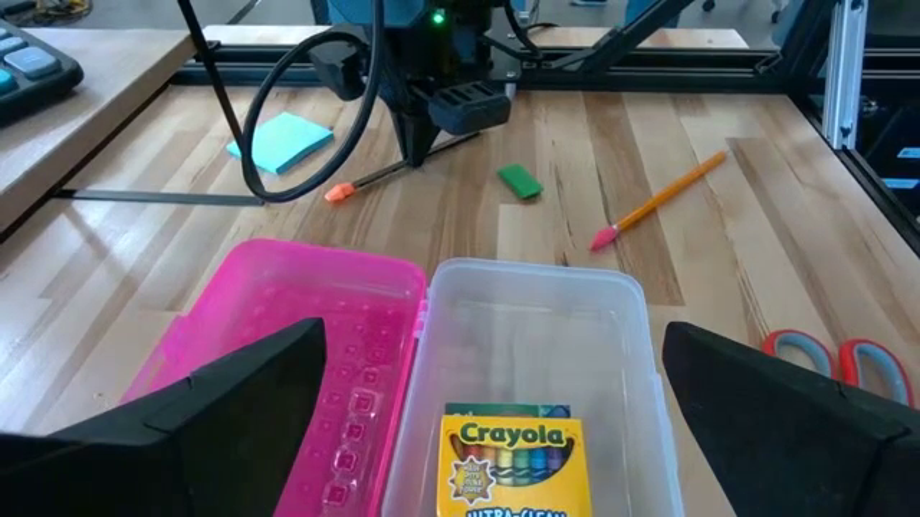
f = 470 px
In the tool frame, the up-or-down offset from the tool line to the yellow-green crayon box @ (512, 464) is 4.2 inches down.
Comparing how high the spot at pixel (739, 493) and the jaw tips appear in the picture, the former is lower.
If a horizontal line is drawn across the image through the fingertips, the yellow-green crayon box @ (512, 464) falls below it.
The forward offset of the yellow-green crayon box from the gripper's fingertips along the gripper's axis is 2.9 inches.
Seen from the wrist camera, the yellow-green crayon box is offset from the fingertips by 0.5 inches to the right.
